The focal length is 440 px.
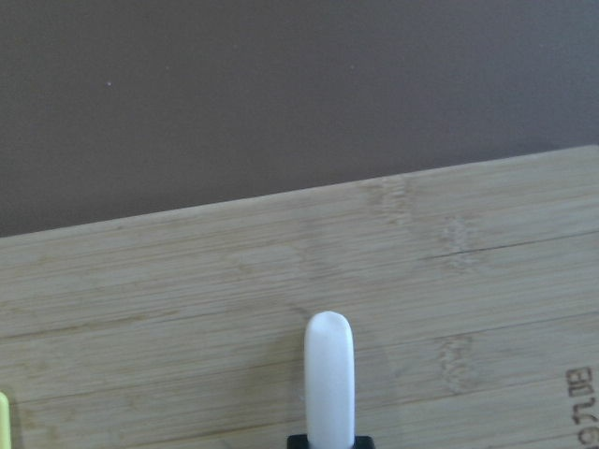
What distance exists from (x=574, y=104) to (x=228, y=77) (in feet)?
0.486

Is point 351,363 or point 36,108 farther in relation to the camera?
point 36,108

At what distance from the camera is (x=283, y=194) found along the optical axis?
0.167 meters

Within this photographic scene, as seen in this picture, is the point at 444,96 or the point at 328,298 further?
the point at 444,96

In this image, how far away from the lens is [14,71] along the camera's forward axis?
18.4 centimetres

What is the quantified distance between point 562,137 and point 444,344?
0.103 meters

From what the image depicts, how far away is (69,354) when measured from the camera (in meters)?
0.163

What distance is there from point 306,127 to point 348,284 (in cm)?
6.9

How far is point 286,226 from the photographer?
0.166m

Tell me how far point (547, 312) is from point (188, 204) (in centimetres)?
14.8

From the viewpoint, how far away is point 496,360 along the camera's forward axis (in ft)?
0.539

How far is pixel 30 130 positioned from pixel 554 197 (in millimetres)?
214

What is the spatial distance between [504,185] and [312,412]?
11.0 centimetres

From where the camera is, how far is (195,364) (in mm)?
164

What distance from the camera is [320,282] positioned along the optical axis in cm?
16.5

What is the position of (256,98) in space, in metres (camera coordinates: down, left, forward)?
(-0.054, 0.018, 0.184)

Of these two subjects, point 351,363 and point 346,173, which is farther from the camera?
point 346,173

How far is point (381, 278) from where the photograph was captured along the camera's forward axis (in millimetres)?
166

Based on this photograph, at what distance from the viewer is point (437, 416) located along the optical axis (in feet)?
0.537

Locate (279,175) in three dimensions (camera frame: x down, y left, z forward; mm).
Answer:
(-22, 9, 183)

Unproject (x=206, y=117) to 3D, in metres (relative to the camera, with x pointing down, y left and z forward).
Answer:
(-0.046, 0.040, 0.184)
